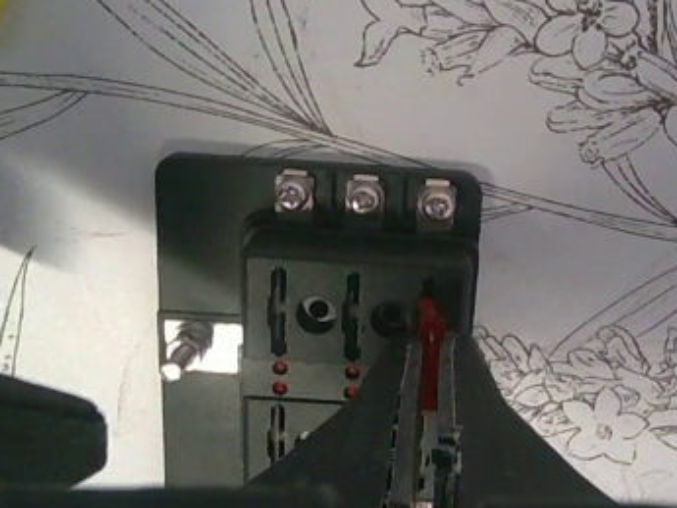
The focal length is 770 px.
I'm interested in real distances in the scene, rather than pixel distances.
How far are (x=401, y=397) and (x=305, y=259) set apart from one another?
55 millimetres

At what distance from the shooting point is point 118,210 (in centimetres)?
17.9

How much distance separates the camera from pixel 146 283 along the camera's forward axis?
183 millimetres

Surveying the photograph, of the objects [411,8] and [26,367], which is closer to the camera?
[411,8]

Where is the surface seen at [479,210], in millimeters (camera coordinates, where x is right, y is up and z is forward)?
(31, 9, 166)

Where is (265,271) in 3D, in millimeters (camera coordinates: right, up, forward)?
(-14, -4, 159)

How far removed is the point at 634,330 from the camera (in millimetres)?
173

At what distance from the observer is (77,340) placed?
0.620 feet

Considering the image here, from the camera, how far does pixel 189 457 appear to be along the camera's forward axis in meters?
0.189

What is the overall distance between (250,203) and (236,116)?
0.062ft

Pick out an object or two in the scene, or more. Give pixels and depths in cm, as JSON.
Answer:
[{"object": "tiny red fuse", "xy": [430, 340], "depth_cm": 13.8}, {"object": "fuse box", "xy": [318, 303], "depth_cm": 16.0}]

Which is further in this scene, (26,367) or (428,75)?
(26,367)

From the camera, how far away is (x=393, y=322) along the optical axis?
0.158 metres

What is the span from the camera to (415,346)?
134 mm

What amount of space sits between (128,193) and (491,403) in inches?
4.16

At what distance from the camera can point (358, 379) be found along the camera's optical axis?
0.161 metres

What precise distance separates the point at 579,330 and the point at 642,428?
3.1cm
